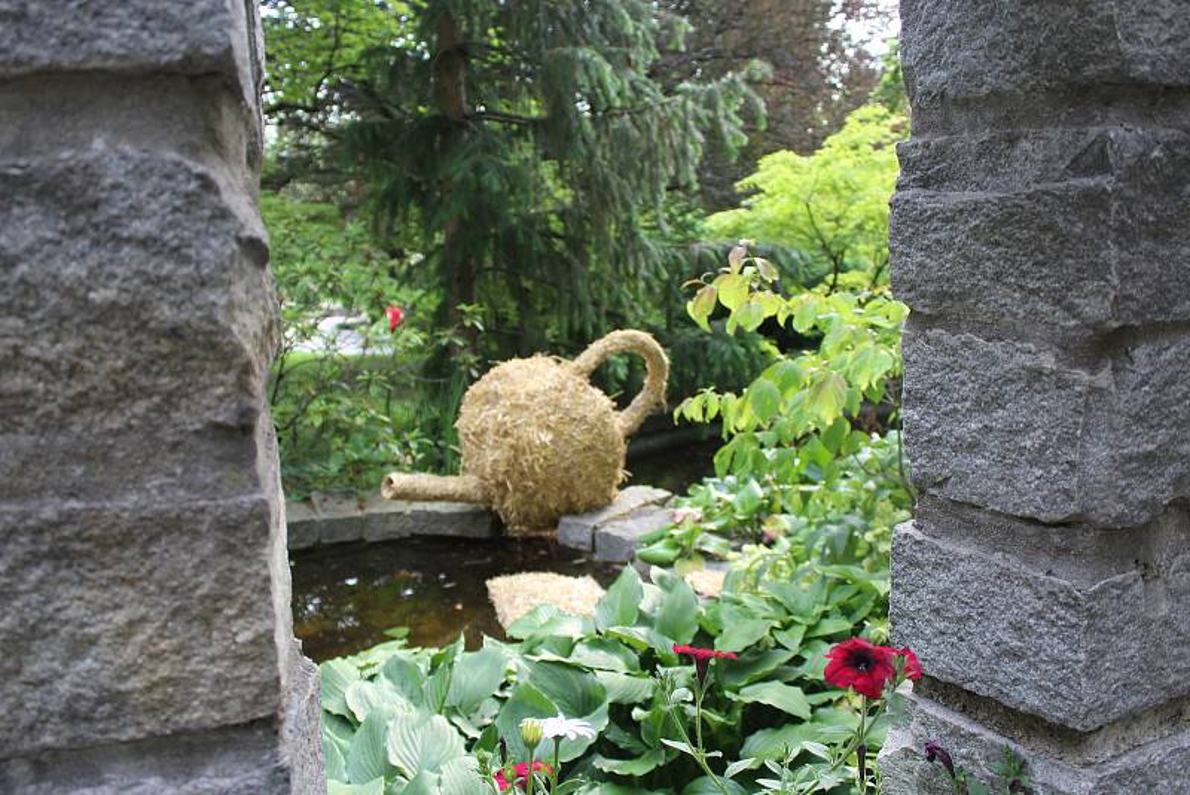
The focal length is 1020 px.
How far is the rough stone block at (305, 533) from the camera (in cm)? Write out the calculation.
Edges: (287, 534), (319, 534)
Real size ≈ 16.9 cm
Apparent size = 319 − 287 = 32 px
Distance = focal length × real size ÷ apparent size = 1020 × 16.9 ÷ 32 = 538.7 cm
